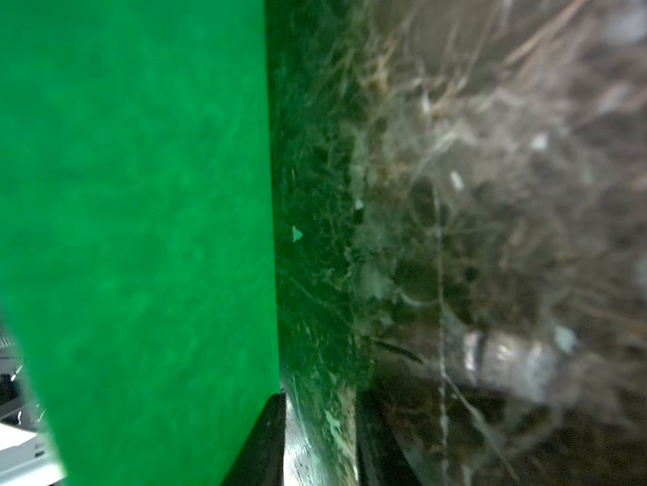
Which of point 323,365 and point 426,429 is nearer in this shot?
point 426,429

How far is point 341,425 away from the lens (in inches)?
4.46

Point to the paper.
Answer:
(120, 231)

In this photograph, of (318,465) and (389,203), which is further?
(318,465)

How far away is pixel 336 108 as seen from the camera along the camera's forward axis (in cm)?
7.7

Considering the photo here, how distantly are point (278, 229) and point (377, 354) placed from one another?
0.06 m

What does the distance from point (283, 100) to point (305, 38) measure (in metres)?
0.02

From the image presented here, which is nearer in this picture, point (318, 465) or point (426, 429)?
point (426, 429)

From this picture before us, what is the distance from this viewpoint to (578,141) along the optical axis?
1.60 inches

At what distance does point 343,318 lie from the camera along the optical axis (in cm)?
9.6

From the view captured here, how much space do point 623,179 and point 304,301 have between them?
0.10m

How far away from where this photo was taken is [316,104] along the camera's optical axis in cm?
8.3

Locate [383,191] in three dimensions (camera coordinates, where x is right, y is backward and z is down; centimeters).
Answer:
(1.5, -7.0, -1.2)

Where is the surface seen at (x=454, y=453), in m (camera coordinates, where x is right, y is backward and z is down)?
(0.034, -0.071, 0.051)

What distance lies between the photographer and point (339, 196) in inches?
3.32

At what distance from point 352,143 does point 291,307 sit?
0.257 ft

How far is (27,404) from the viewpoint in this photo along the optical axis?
21.0cm

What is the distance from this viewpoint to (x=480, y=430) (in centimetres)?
6.3
